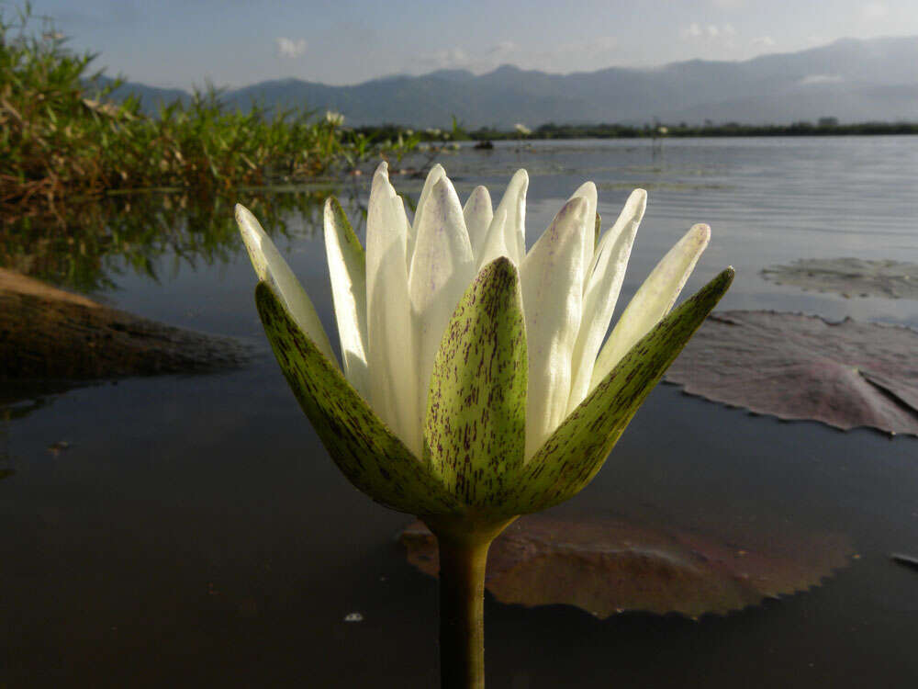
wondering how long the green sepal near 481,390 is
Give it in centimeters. Approx. 5.0 centimeters.
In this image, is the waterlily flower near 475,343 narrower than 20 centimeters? Yes.
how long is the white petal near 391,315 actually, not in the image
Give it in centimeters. Approx. 6.7 centimeters.
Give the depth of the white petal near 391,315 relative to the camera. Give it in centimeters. Approx. 20.8 centimeters.
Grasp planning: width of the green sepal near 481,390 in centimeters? Approx. 1.9 centimeters.
